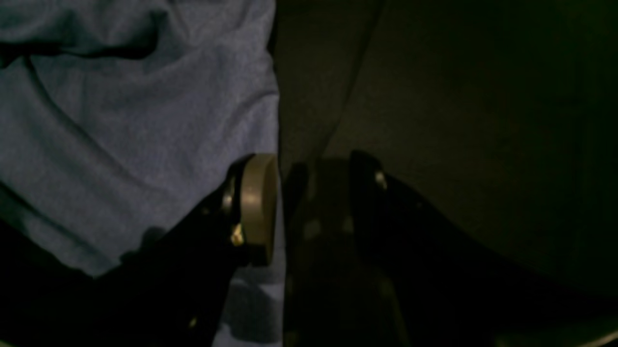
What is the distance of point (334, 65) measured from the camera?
24.5cm

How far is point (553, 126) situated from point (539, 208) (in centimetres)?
8.3

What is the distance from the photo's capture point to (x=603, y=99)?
0.254m

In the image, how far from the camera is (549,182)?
0.233m

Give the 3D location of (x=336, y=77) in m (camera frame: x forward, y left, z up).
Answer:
(0.242, -0.024, 0.088)

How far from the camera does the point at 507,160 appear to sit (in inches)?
9.25

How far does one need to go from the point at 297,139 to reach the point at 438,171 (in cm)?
12.4

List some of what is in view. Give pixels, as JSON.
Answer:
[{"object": "black cloth", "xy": [212, 109]}]

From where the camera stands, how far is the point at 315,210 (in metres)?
0.210

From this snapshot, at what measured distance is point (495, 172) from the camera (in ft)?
0.758

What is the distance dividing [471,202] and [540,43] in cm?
19.1

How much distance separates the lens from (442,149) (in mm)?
233

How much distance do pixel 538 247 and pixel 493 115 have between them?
0.120 metres

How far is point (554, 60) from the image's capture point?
10.32 inches

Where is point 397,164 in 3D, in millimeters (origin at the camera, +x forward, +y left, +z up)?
(226, -75, 8)
